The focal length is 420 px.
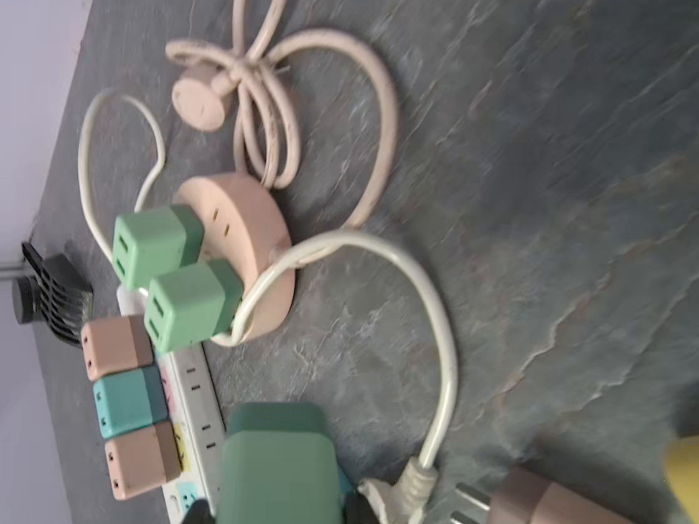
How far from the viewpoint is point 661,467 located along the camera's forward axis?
155 mm

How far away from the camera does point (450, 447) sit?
197 millimetres

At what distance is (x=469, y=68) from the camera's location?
0.185 m

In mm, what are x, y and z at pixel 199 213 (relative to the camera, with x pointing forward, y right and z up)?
(243, -91, 27)

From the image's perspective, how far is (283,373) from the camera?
26.2cm

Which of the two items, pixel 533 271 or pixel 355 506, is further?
pixel 533 271

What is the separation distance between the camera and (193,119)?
265 mm

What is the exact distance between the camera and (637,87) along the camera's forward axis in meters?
0.154

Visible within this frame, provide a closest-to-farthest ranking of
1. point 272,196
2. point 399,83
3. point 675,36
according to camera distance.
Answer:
point 675,36 < point 399,83 < point 272,196

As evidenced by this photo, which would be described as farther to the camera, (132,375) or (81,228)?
(81,228)

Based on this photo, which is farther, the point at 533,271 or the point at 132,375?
the point at 132,375

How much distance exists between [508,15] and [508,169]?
0.053 m

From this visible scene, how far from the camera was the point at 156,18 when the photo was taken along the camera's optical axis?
338 millimetres

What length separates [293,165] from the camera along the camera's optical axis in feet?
0.775

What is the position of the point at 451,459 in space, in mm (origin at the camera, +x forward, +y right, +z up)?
(197, 44, -84)

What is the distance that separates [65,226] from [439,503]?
22.08 inches

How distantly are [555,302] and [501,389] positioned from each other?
0.129 ft

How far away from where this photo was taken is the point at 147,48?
350 millimetres

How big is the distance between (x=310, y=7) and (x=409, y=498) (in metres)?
0.237

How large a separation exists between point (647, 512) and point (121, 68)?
0.466 metres

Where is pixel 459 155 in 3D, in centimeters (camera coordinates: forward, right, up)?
(18.9, 4.3, 4.1)

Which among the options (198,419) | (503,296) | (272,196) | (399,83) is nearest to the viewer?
(503,296)

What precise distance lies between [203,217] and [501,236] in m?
0.158
